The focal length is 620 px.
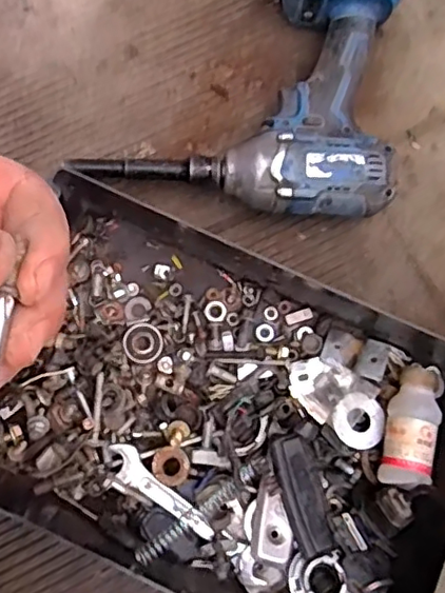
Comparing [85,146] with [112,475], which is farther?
[85,146]

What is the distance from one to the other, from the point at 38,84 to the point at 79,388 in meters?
0.250

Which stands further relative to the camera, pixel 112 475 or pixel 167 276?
pixel 167 276

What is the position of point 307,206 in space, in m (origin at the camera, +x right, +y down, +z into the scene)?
(0.062, -0.067, 0.462)

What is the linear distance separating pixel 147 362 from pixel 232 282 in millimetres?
89

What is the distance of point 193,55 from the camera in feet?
1.677

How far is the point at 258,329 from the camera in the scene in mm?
481

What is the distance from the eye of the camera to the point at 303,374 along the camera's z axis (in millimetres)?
470

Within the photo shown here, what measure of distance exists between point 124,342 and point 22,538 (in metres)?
0.158

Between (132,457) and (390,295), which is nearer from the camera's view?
(132,457)

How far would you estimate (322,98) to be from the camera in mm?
471

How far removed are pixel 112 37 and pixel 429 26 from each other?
273 mm

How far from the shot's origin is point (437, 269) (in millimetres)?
505

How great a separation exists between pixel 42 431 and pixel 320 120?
30.3 cm

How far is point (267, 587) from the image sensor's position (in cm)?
44.1

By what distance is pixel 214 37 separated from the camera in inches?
20.32

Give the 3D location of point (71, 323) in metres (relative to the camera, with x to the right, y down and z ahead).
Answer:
(-0.114, 0.020, 0.463)

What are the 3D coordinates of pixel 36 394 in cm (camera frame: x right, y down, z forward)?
(-13.4, 7.0, 44.6)

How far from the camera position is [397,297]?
496mm

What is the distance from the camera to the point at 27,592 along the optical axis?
451 mm

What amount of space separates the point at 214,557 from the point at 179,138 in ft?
1.029
